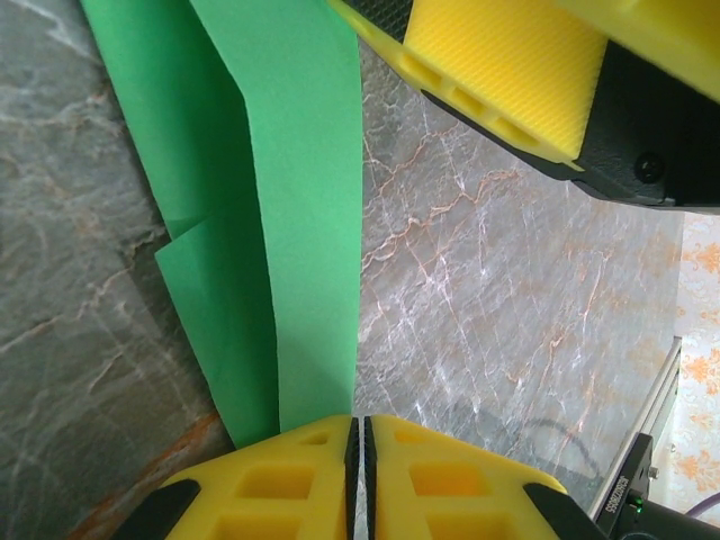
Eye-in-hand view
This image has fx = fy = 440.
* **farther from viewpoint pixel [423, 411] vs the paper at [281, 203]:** pixel [423, 411]
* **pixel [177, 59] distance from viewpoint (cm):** 6
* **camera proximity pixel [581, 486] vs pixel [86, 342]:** pixel [86, 342]
